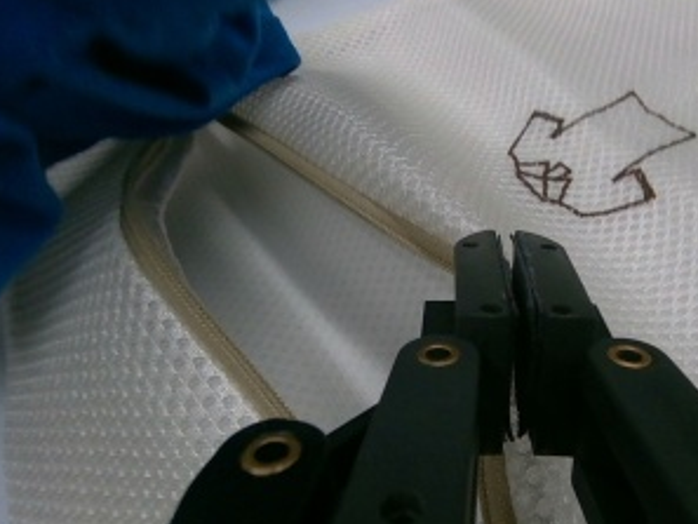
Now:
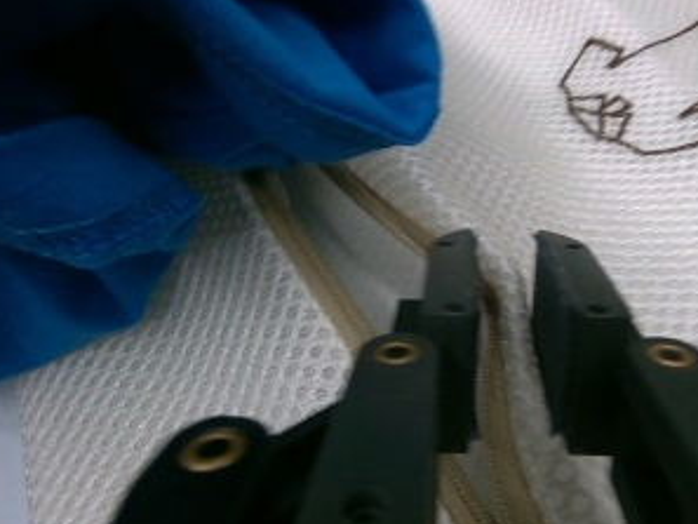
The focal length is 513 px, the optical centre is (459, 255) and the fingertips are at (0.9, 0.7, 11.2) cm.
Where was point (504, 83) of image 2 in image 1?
[459, 150]
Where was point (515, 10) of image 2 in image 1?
[470, 86]
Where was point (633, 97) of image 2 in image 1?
[572, 163]
